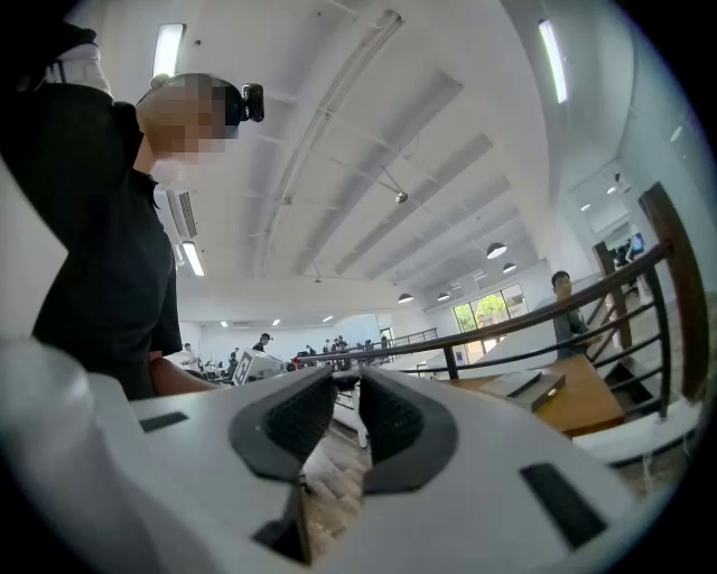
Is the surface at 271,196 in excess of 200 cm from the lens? yep
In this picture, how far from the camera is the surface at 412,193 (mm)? 3473 mm
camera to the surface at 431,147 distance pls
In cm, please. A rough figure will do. 245 cm
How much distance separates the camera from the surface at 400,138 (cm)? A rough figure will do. 226 cm
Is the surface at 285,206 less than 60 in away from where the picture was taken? nope
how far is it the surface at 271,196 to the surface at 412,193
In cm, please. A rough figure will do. 301 cm
